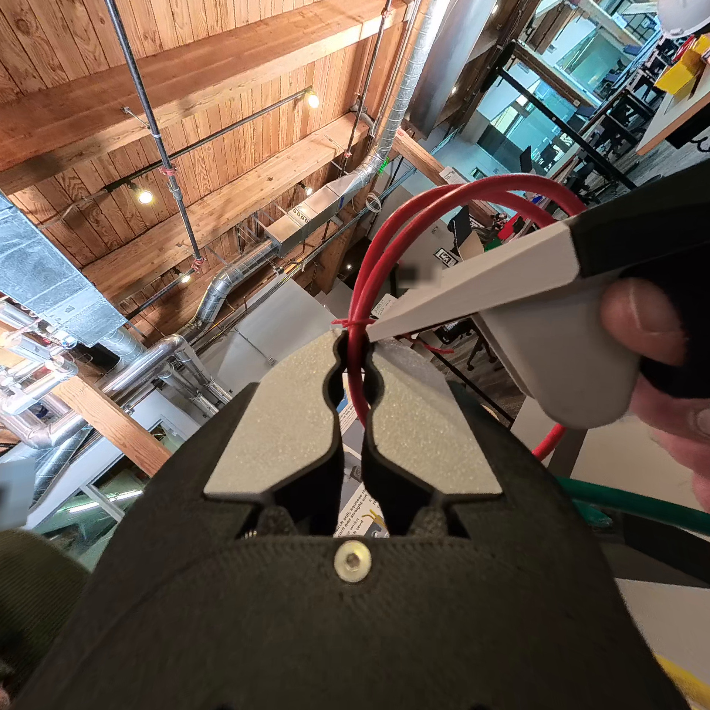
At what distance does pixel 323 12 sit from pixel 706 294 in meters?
3.986

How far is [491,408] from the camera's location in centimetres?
231.6

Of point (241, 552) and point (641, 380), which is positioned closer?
point (241, 552)

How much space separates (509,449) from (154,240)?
3.621 meters

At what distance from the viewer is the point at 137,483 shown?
14.697ft

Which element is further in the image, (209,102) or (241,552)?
(209,102)

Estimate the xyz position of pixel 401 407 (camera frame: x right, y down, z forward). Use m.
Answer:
(0.013, 0.015, 0.084)

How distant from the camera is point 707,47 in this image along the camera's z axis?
130.5cm

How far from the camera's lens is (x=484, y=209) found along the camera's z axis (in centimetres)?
418.6

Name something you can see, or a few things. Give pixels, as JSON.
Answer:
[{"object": "coiled red ethernet cord", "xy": [384, 246]}, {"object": "thin red twist tie", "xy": [349, 323]}]

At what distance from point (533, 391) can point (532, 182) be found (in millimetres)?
89

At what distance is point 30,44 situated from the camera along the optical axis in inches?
61.34

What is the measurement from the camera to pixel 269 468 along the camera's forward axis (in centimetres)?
6.8

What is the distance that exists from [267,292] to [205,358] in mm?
1409

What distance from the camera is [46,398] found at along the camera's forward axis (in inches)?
100.52

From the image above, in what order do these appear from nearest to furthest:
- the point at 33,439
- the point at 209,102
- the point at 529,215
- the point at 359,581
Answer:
the point at 359,581 < the point at 529,215 < the point at 209,102 < the point at 33,439

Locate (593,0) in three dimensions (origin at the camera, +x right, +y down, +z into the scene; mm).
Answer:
(3519, -5220, 4391)

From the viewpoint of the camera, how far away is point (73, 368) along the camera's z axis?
2.128 meters
